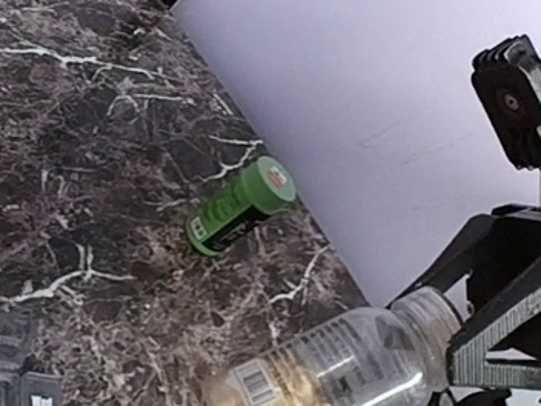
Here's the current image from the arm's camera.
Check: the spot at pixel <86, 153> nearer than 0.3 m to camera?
No.
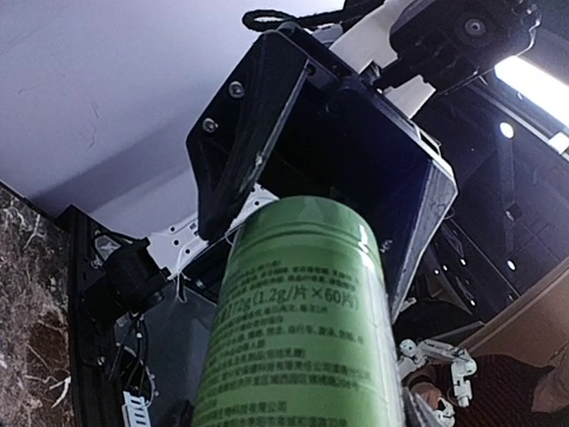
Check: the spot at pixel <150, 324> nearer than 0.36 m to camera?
No.
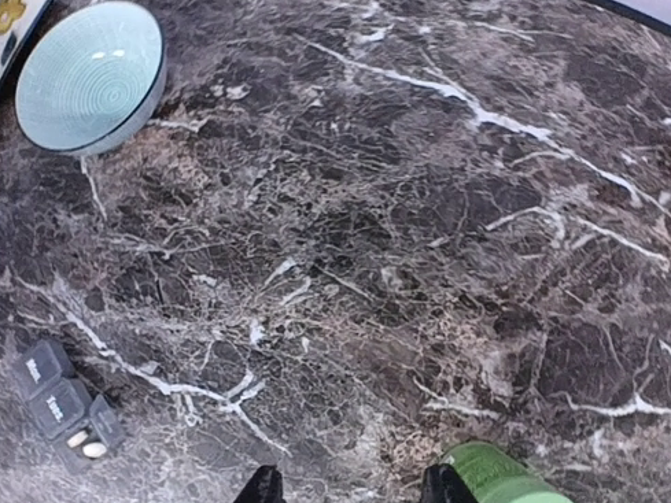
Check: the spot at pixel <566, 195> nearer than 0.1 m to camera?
No.
